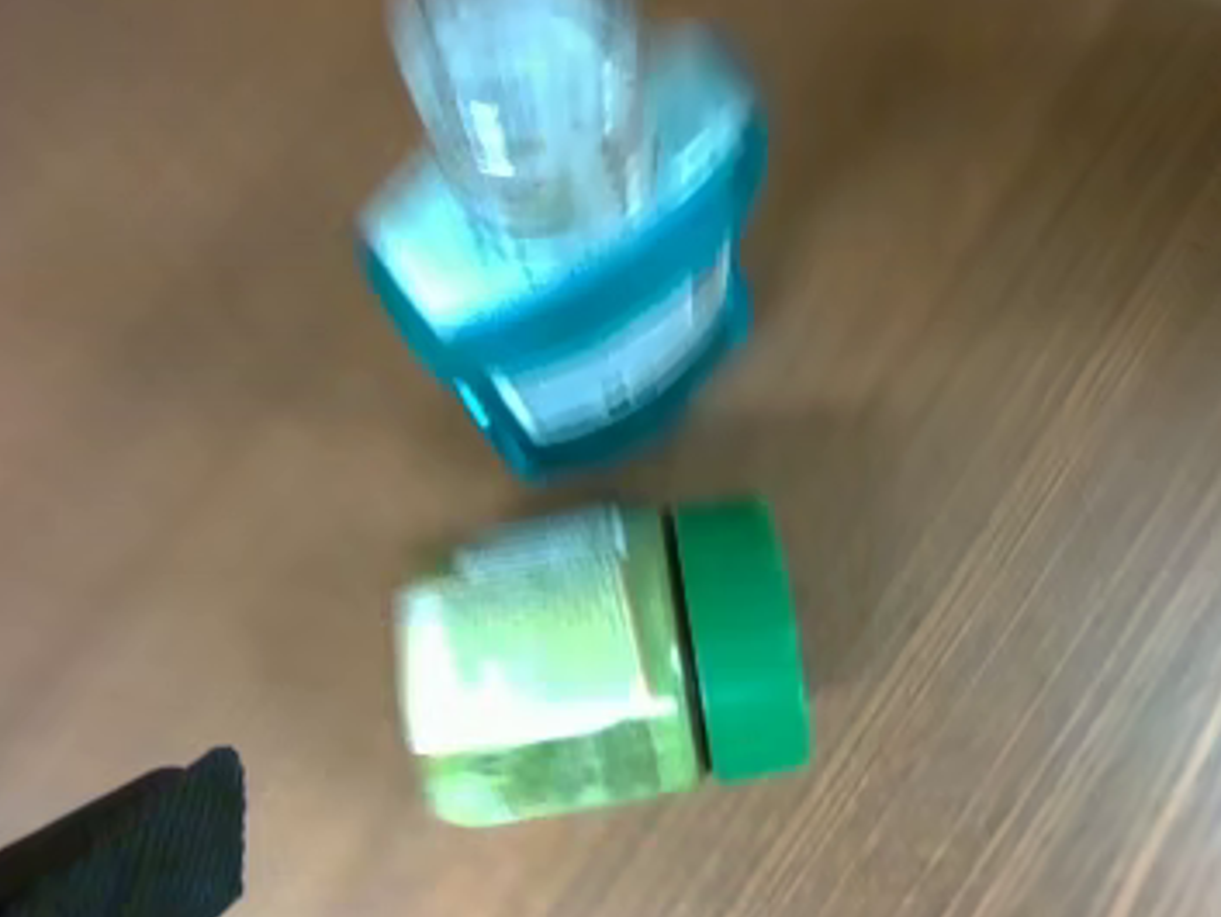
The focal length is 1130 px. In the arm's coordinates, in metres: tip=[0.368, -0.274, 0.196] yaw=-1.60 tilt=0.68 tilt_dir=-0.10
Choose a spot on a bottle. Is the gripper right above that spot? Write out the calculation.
Bottle: at (548, 233)
Going straight down, the gripper lands at: (718, 754)
Gap right in the picture: about -0.032 m
Gap up in the picture: about 0.086 m
Picture right, in the arm's axes = (cos(yaw), sin(yaw)) = (cos(-1.60), sin(-1.60)) = (-0.029, -1.000)
Picture up, in the arm's axes = (-sin(yaw), cos(yaw)) = (1.000, -0.029)
Move = gap right * picture right + gap up * picture up = -0.032 * (-0.029, -1.000) + 0.086 * (1.000, -0.029) = (0.087, 0.030) m
New position = tip + move = (0.368, -0.274) + (0.087, 0.030) = (0.455, -0.244) m
Distance to move = sqrt(0.087^2 + 0.030^2) = 0.092 m
Lined up (within 0.02 m)? 0.092 >= 0.02, so no
